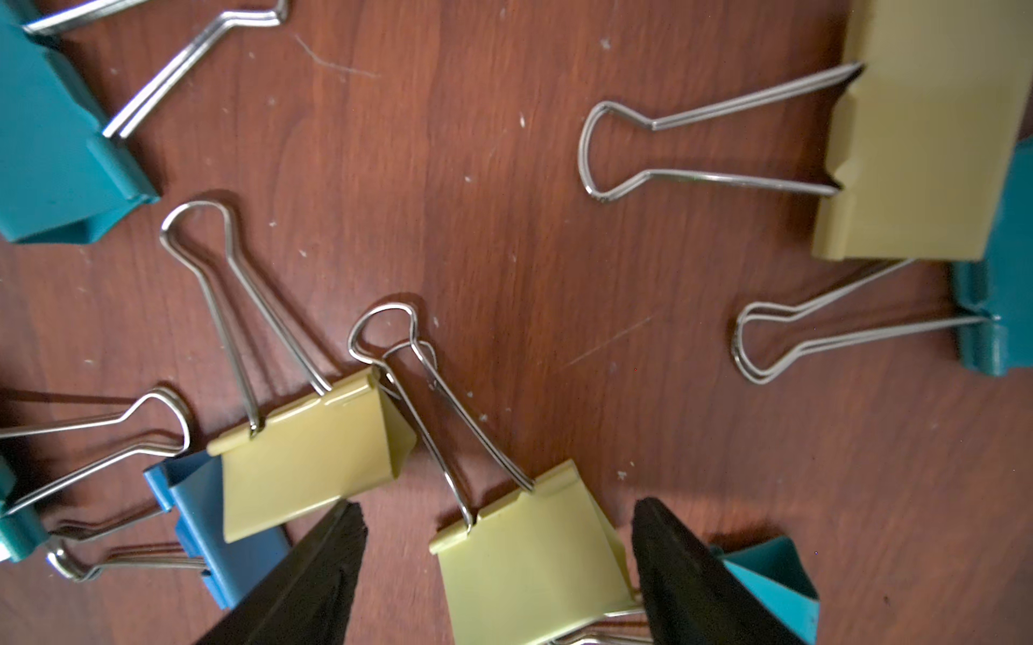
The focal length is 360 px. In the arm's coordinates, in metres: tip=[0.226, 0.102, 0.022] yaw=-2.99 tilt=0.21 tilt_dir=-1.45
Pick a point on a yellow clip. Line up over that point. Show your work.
Yellow clip: pixel (531, 563)
Where the gripper would land: (502, 480)
Offset right in the picture ~ 0.008 m
Offset up in the picture ~ -0.013 m
Picture right, in the arm's axes = (cos(yaw), sin(yaw)) = (cos(-2.99), sin(-2.99)) = (-0.989, -0.151)
Picture up, in the arm's axes = (-sin(yaw), cos(yaw)) = (0.151, -0.989)
Move = offset right * picture right + offset up * picture up = 0.008 * (-0.989, -0.151) + (-0.013) * (0.151, -0.989) = (-0.010, 0.012) m
Target = tip + move = (0.226, 0.102) + (-0.010, 0.012) = (0.216, 0.114) m
Length of the move = sqrt((-0.010)**2 + 0.012**2) = 0.016 m
Already lined up (within 0.02 m)? 0.016 < 0.02, so yes
